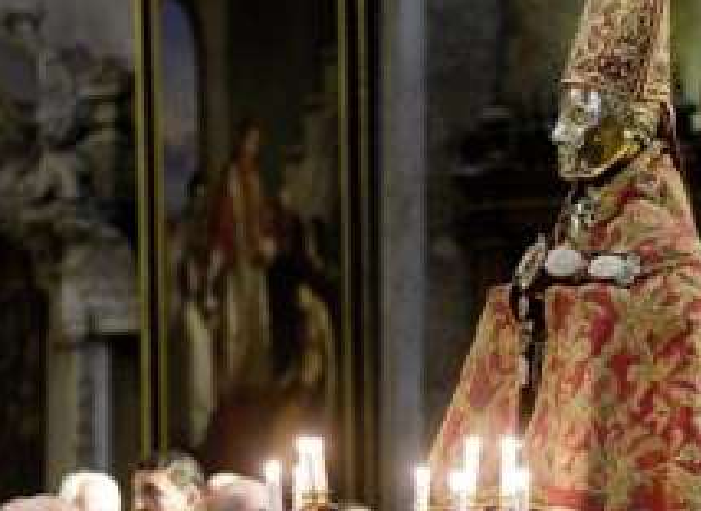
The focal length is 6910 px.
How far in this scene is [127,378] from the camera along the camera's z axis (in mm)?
33285

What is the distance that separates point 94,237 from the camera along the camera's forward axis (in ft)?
107

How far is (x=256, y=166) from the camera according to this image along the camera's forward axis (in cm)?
3091

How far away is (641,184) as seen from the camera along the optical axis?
14.1 metres

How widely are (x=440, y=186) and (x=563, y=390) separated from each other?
15906 mm

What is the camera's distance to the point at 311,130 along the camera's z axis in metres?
30.4

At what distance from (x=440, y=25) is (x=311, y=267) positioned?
135 cm

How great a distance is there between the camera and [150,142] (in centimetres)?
3168

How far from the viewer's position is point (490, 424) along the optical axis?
46.7 feet

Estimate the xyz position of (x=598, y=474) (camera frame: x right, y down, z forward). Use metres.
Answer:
(0.49, 0.43, 13.71)

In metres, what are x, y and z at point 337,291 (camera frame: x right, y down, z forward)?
(-0.06, 0.16, 30.12)

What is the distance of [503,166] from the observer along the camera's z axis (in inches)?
1152

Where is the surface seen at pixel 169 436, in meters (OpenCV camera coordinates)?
(-0.83, 0.83, 31.79)

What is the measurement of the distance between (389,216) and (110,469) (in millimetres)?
3498

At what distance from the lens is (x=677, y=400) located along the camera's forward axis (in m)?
13.7

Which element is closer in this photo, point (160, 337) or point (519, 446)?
point (519, 446)

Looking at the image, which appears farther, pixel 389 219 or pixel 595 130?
pixel 389 219

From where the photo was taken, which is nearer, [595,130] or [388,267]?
[595,130]

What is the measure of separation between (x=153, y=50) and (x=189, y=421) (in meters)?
1.71

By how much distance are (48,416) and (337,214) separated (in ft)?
12.5

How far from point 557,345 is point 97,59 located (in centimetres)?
1898
